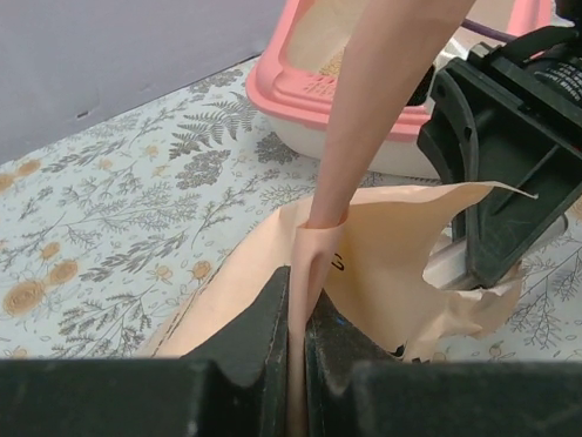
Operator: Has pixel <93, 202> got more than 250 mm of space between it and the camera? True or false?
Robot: true
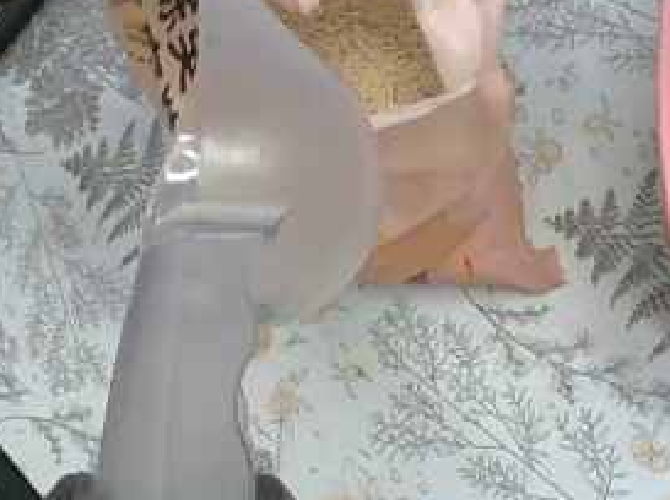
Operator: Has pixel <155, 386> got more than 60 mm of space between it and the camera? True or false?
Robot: true
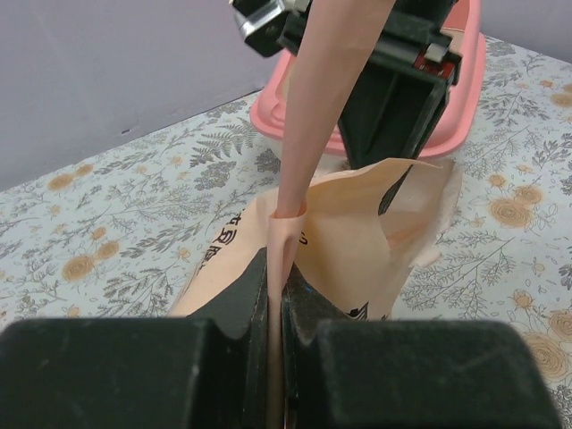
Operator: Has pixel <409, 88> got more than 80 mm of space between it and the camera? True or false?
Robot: true
